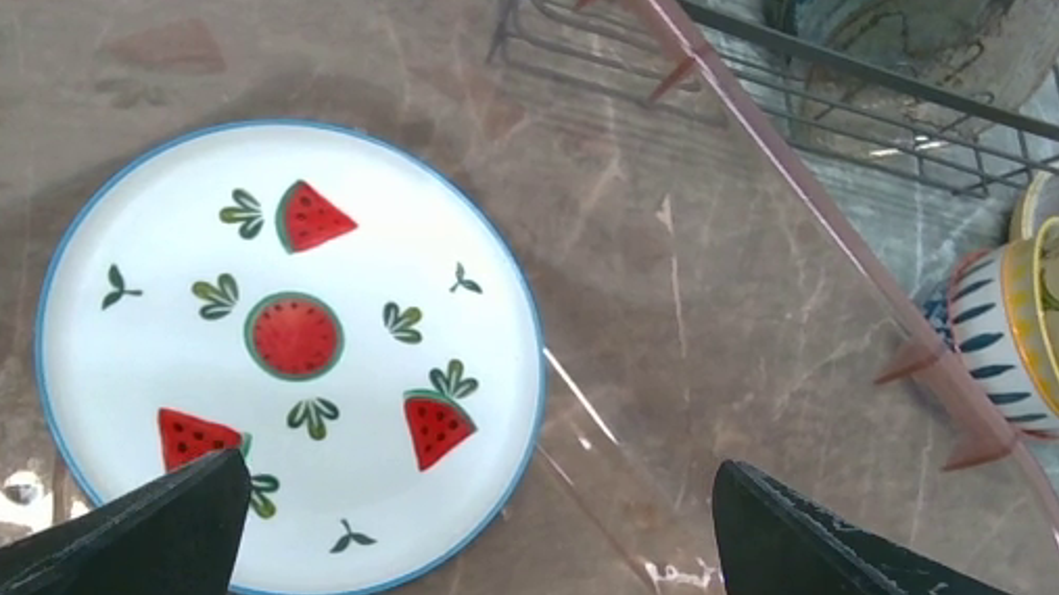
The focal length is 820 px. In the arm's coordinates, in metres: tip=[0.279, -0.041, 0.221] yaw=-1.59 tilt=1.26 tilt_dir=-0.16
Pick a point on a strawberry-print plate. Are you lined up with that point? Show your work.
Strawberry-print plate: pixel (276, 291)
Going straight down, the gripper lands at: (293, 578)
Offset right in the image ≈ -0.019 m
Offset up in the image ≈ 0.119 m
Image right, in the arm's axes = (cos(yaw), sin(yaw)) = (cos(-1.59), sin(-1.59)) = (-0.019, -1.000)
Image up, in the arm's axes = (-sin(yaw), cos(yaw)) = (1.000, -0.019)
Move = offset right × image right + offset up × image up = -0.019 × (-0.019, -1.000) + 0.119 × (1.000, -0.019) = (0.119, 0.017) m
New position = tip + move = (0.279, -0.041) + (0.119, 0.017) = (0.398, -0.024) m
Length of the move = √(0.119² + 0.017²) = 0.120 m
Lined up (within 0.02 m)? 0.120 ≥ 0.02, so no
